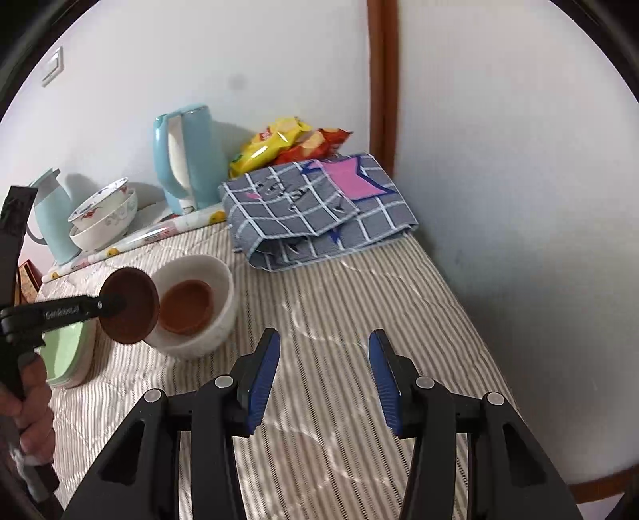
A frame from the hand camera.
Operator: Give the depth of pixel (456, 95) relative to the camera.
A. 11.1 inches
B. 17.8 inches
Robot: A. 11.1 inches
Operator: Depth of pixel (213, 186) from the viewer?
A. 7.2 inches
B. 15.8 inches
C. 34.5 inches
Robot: B. 15.8 inches
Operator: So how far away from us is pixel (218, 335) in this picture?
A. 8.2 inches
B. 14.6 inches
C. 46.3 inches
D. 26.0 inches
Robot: A. 8.2 inches
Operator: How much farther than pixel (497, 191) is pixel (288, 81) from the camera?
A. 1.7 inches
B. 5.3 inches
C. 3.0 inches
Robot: B. 5.3 inches
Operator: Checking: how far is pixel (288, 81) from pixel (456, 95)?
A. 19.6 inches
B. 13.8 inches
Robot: B. 13.8 inches
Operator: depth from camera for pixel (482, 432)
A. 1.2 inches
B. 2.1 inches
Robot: B. 2.1 inches
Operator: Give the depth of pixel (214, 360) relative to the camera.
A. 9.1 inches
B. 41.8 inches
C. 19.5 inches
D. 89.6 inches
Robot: A. 9.1 inches
